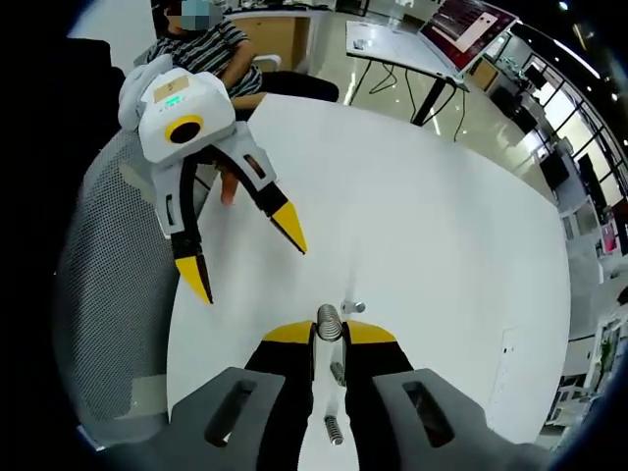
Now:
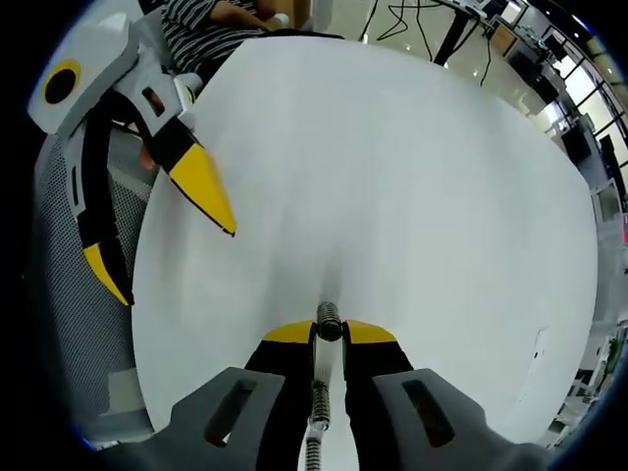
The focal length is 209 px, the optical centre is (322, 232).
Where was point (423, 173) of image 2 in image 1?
[402, 217]
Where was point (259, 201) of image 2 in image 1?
hidden
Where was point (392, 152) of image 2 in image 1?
[381, 203]
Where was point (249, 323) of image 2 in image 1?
[288, 318]
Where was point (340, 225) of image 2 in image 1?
[348, 252]
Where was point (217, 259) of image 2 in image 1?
[263, 273]
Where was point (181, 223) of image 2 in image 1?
[231, 246]
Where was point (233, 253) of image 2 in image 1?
[276, 269]
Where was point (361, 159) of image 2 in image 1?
[361, 208]
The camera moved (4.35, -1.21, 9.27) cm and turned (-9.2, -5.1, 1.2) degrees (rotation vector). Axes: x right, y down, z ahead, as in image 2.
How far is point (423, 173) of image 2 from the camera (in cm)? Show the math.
Same point in image 1: (402, 217)
Lens distortion: too large to triangulate
Depth ≈ 19.0 cm
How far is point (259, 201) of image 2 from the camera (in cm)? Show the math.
Same point in image 1: hidden, so can't triangulate
Depth ≈ 17.8 cm
